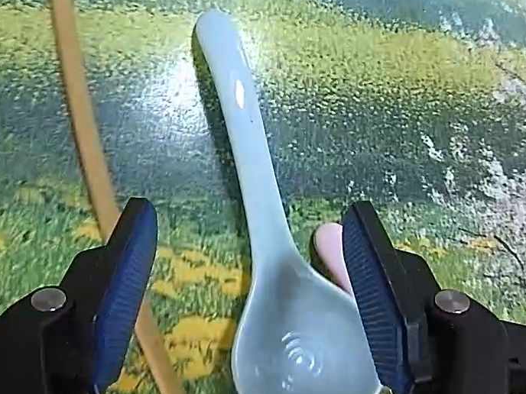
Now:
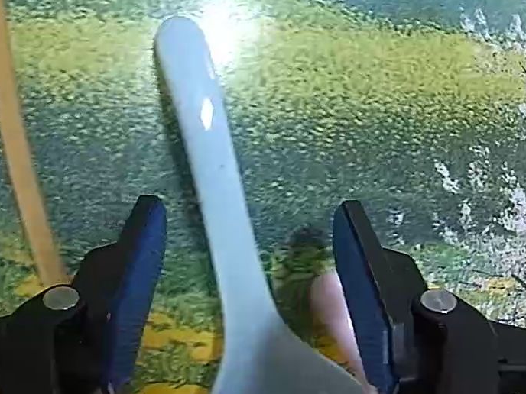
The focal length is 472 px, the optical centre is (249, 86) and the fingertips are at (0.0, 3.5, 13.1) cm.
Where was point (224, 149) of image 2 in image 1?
[253, 115]
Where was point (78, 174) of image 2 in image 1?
[131, 133]
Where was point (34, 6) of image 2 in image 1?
[94, 0]
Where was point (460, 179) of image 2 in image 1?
[443, 150]
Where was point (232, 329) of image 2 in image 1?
[259, 268]
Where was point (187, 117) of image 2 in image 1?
[222, 90]
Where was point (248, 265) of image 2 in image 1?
[274, 212]
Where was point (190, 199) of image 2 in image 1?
[223, 155]
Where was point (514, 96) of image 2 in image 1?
[488, 84]
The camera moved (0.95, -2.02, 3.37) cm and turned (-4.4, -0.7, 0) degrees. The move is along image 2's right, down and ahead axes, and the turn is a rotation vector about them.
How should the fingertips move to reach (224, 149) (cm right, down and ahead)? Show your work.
In image 1: (253, 115)
Lens distortion: small
Corrected for the turn = (253, 115) rotated by (4.4, 0.7, 0) degrees = (259, 79)
Shift in y = 79 − 149 = -70 px
Pixels from centre = 79 − 86 = -7 px
Depth = (focal length × move down − pixels from centre × move ahead) / shift = (472 × (-2.02) − (-7) × 3.37) / (-70) = (-953.44 − (-23.59)) / (-70) = -929.85 / (-70) = 13.3 cm
Right of the camera = (x − centre x) × depth / focal length = (224 − 249) × 13.3 / 472 = -0.7 cm
Down from the camera = (y − centre y) × depth / focal length = (149 − 86) × 13.3 / 472 = 1.8 cm
Offset = (right, down, depth) − fingertips = (-0.7, 1.8, 13.3) − (0.0, 3.5, 13.1) = (-0.7, -1.7, 0.2) cm
Between the fingers? maybe
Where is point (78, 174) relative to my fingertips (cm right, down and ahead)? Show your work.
In image 1: (131, 133)
Lens distortion: large, but it has little effect on this depth
Corrected for the turn = (131, 133) rotated by (4.4, 0.7, 0) degrees = (138, 97)
Shift in y = 97 − 174 = -77 px
Pixels from centre = 97 − 86 = 11 px
Depth = (focal length × move down − pixels from centre × move ahead) / shift = (472 × (-2.02) − 11 × 3.37) / (-77) = (-953.44 − 37.07) / (-77) = -990.51 / (-77) = 12.9 cm
Right of the camera ≈ -5.0 cm
Down from the camera ≈ 2.6 cm
Offset = (right, down, depth) − fingertips = (-5.0, 2.6, 12.9) − (0.0, 3.5, 13.1) = (-5.0, -0.9, -0.2) cm
Between the fingers? maybe
